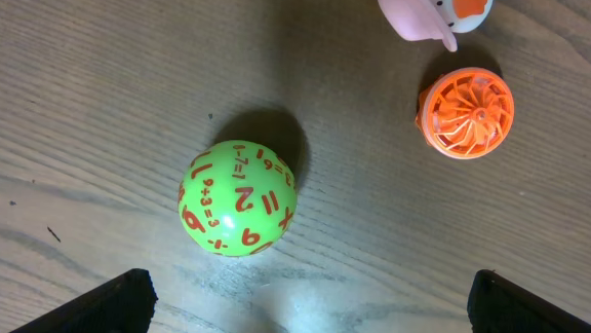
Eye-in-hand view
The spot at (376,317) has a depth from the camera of 24.5 centimeters.
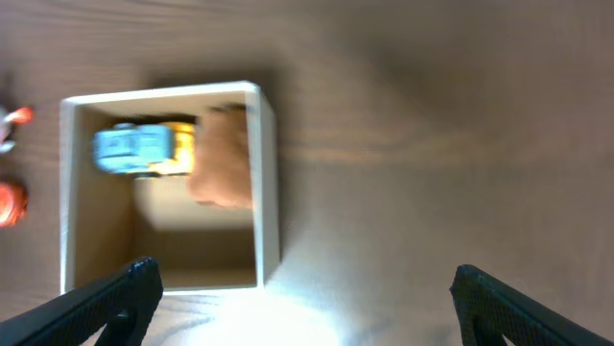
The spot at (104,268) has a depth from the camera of 33.0 centimeters.
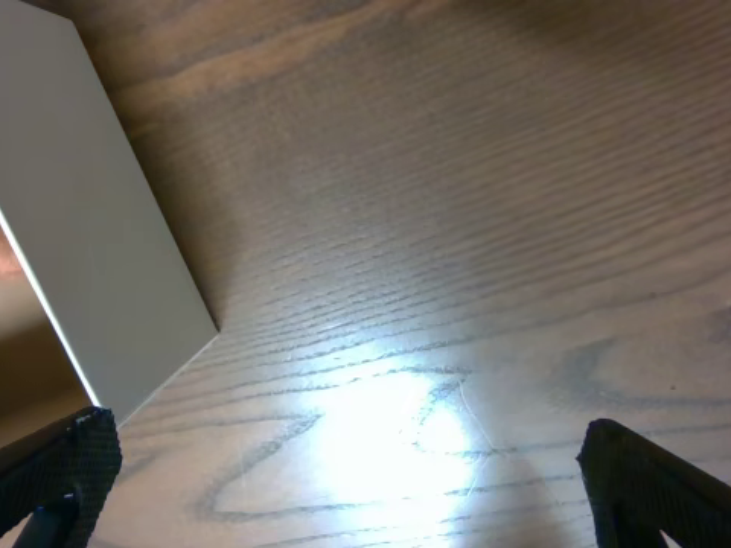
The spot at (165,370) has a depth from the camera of 22.4 centimeters.
